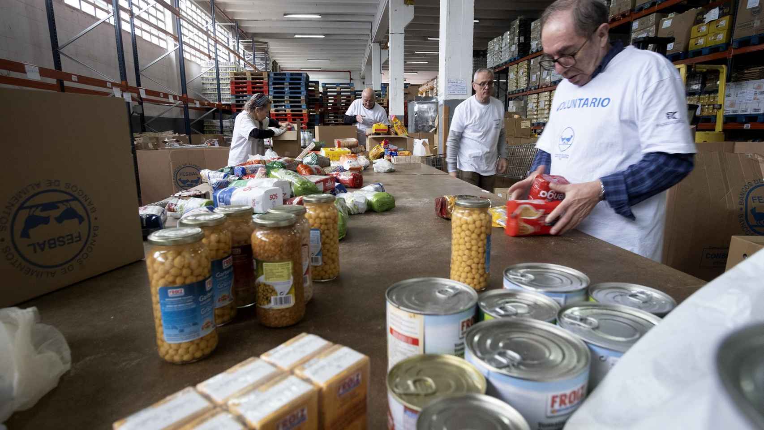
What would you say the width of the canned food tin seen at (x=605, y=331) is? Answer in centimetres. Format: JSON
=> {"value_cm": 9.1}
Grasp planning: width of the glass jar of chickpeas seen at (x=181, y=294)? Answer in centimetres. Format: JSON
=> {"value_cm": 7.7}
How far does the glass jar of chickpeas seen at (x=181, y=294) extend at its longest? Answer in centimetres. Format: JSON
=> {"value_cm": 16.9}
